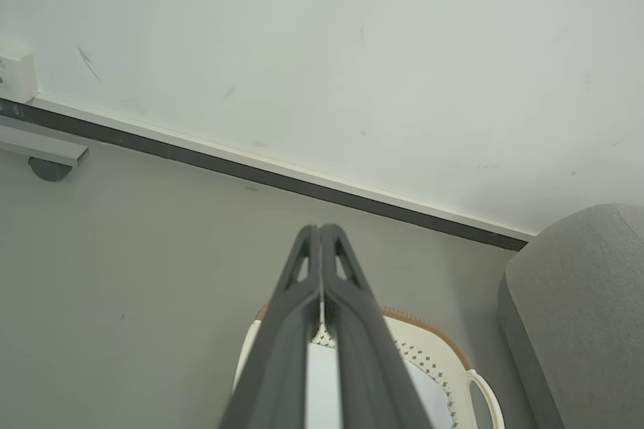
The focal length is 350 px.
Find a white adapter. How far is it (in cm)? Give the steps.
Location: (5, 59)
Endpoints: (1, 41), (12, 100)
Size in the image = √((12 - 1)² + (100 - 41)²) = 60 px
Real size ≈ 10.6 cm
Depth = focal length × real size / size in the image = 350 × 10.6 / 60 = 61.8 cm
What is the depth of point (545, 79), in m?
0.641
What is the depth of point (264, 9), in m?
0.584
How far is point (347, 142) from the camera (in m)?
0.746
